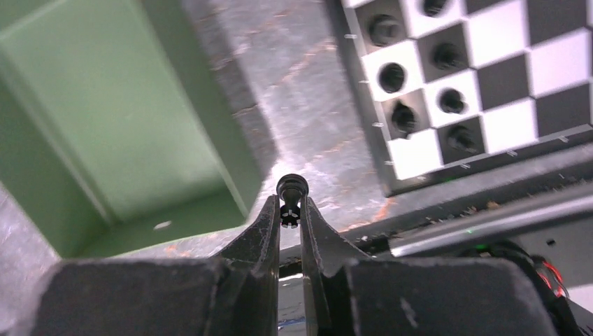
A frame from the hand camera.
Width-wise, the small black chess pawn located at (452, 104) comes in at 1.5cm.
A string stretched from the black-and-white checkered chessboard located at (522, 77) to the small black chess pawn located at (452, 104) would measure 4.5cm.
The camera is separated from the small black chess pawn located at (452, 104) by 20.3cm.
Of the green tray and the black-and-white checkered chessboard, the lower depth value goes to the black-and-white checkered chessboard.
